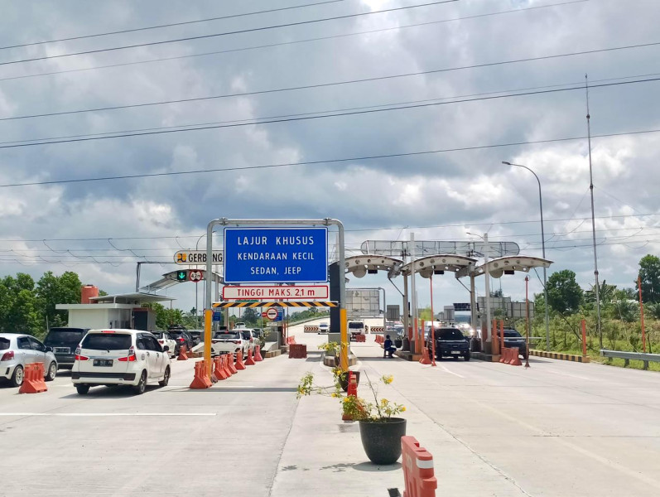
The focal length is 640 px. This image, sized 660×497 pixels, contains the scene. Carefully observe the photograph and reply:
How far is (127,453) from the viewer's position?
29.9 ft

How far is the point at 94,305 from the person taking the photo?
40312mm

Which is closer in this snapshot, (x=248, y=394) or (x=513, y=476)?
(x=513, y=476)

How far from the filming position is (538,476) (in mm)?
7680

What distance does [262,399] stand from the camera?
640 inches

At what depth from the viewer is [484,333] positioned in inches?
1496

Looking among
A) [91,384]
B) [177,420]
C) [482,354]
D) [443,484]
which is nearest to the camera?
[443,484]

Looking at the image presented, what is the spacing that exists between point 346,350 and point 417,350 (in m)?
20.9

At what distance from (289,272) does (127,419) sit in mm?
9195

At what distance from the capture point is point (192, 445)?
32.2ft

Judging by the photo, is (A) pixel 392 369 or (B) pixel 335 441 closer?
(B) pixel 335 441

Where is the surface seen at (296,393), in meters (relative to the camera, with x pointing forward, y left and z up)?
(17.62, 0.91, -3.96)

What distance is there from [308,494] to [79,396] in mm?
11527

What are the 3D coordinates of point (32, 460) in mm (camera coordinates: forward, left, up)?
(8602, 3979, -2832)

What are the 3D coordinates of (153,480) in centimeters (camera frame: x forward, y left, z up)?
(753, 207, -272)

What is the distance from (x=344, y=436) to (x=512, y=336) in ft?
94.5

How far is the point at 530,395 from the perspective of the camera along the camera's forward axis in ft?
56.1

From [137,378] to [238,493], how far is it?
10372 millimetres

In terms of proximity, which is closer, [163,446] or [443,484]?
[443,484]

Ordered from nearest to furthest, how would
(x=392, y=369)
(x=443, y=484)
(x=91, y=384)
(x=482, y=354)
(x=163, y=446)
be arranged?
(x=443, y=484) → (x=163, y=446) → (x=91, y=384) → (x=392, y=369) → (x=482, y=354)

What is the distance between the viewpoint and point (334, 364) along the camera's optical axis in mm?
28734

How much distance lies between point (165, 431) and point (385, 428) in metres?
4.71

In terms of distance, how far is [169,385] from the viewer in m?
20.0
